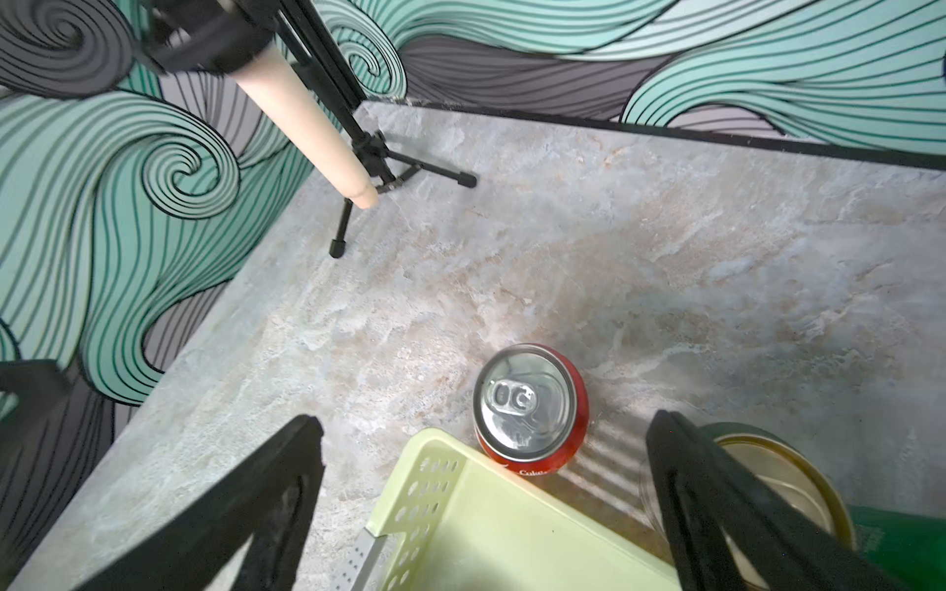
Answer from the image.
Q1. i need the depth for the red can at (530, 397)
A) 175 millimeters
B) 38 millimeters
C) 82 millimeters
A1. A

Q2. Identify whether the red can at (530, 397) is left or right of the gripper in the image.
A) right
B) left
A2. A

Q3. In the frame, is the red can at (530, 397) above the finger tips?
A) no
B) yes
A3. B

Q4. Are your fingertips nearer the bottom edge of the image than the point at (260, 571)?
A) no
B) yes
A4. A

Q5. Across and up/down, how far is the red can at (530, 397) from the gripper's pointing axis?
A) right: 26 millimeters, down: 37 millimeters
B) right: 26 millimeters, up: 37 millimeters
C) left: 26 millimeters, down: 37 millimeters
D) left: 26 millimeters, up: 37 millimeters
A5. A

